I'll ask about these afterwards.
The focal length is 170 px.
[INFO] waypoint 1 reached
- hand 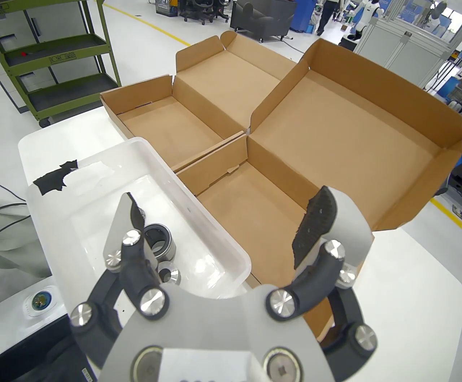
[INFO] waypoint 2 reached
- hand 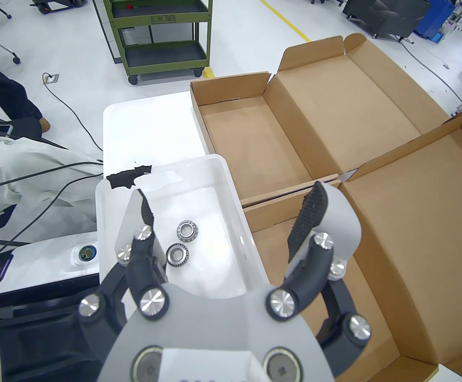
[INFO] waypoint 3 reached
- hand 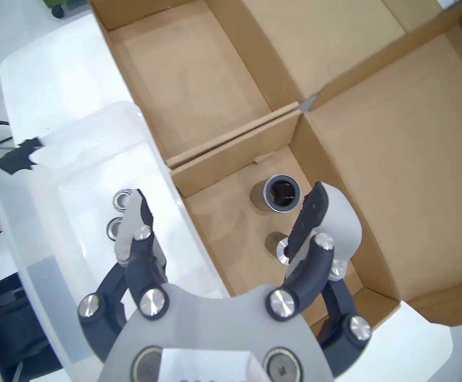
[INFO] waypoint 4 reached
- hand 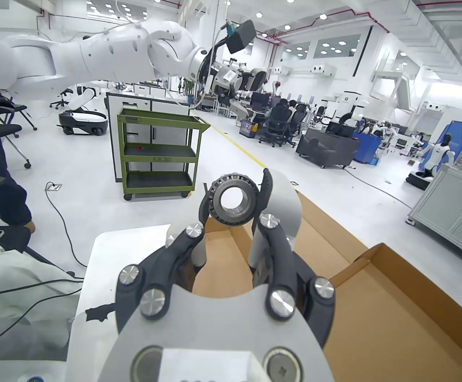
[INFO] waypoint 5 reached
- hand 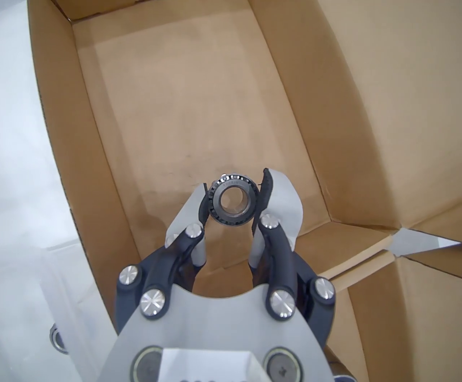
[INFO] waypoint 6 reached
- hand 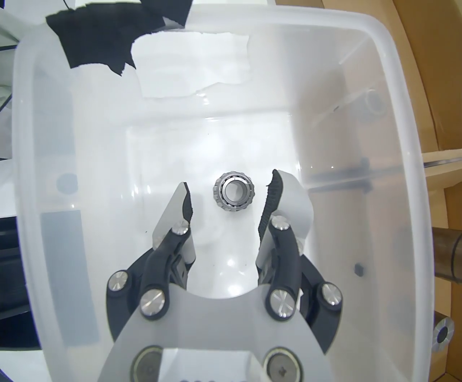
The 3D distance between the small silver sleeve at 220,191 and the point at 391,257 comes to 12.7 cm.
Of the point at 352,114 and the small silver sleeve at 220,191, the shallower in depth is the point at 352,114.
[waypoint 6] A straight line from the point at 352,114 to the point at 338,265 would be 12.2 cm long.
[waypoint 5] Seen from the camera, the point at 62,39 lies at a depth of 14.3 cm.
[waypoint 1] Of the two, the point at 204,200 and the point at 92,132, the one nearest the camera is the point at 204,200.
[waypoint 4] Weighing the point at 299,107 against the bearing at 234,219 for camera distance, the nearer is the bearing at 234,219.
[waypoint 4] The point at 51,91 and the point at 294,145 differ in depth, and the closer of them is the point at 51,91.
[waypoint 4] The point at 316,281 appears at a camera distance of 6.7 cm.
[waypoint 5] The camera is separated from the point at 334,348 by 17.5 cm.
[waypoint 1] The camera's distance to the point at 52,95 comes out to 115.4 cm.
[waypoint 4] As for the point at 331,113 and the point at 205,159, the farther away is the point at 331,113.
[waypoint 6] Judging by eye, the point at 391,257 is 9.9 cm from the camera.
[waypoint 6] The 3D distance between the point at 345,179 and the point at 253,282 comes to 12.5 cm.
